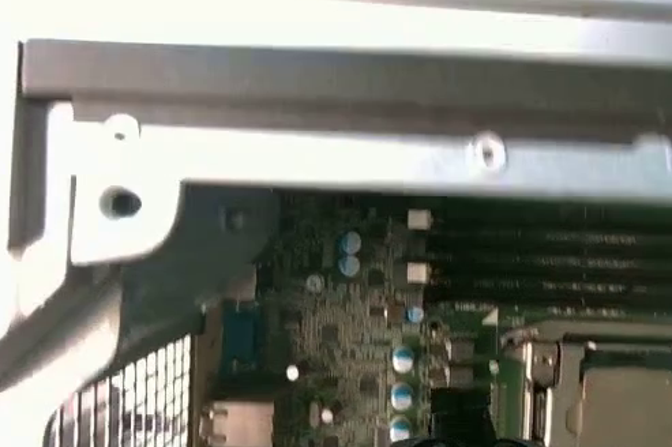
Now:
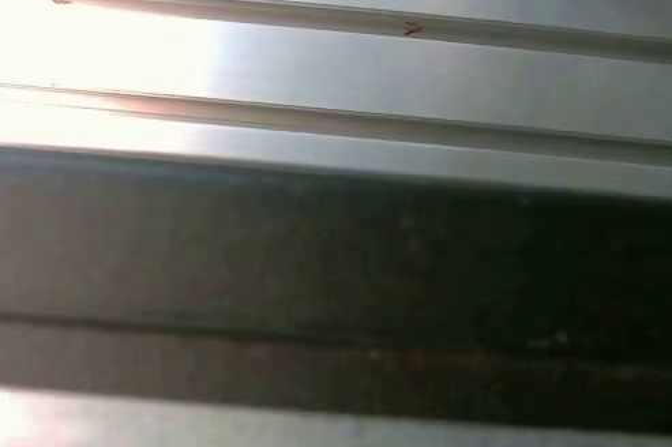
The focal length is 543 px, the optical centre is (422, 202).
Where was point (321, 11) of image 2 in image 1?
out of view
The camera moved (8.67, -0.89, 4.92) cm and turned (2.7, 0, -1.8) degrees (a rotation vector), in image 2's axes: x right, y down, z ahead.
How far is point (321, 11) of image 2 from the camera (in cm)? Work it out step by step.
Same point in image 1: out of view, so can't triangulate
Depth by eye ≈ 20.7 cm
